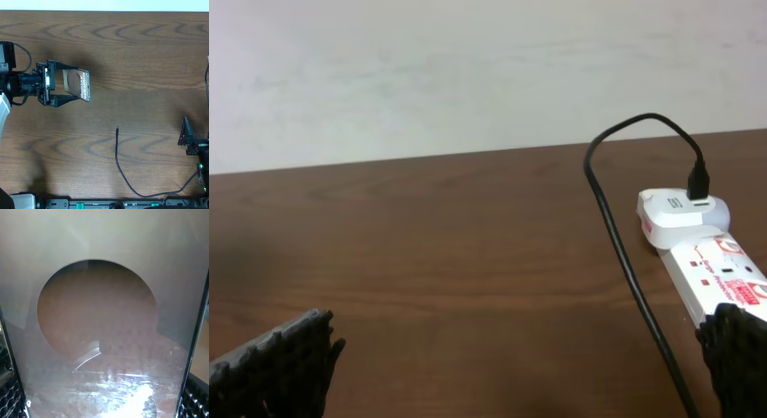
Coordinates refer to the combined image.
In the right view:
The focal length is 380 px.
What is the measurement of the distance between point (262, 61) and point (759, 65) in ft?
2.391

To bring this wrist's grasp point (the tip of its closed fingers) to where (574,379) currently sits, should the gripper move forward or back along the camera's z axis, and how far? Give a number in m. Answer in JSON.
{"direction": "forward", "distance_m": 0.165}

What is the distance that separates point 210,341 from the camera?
0.350 metres

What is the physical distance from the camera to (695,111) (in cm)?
56.6

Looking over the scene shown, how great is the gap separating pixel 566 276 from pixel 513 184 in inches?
7.67

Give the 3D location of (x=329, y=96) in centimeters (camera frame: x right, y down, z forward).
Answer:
(-24.2, -17.4, 59.0)

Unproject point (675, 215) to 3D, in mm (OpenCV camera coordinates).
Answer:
(163, 6, 318)

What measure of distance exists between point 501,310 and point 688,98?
45.4 cm

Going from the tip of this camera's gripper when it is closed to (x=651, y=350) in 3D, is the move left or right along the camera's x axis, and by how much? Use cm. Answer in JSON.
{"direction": "right", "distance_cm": 11.5}

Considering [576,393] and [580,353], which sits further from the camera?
[580,353]

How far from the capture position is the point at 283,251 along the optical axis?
45.8 cm

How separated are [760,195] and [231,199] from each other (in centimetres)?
74.3

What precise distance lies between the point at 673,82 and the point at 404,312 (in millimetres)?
495

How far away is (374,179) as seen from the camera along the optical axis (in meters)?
0.595

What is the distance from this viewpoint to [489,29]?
52.6 centimetres

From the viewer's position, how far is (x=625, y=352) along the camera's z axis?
0.271 meters

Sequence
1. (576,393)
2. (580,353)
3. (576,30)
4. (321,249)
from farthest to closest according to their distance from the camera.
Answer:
1. (576,30)
2. (321,249)
3. (580,353)
4. (576,393)

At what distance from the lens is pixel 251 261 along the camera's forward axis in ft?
1.477

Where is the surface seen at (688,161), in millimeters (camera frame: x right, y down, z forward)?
(269, -63, 488)

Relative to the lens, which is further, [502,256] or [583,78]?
[583,78]

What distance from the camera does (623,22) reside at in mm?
510

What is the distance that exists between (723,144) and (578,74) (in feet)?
0.768

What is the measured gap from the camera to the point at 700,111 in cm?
56.5

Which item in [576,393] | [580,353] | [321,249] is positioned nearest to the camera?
[576,393]

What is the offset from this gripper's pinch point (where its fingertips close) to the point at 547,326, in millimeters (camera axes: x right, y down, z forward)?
(42, 61, 208)

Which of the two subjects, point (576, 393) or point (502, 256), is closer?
point (576, 393)

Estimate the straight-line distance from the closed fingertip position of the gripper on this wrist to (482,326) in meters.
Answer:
0.228
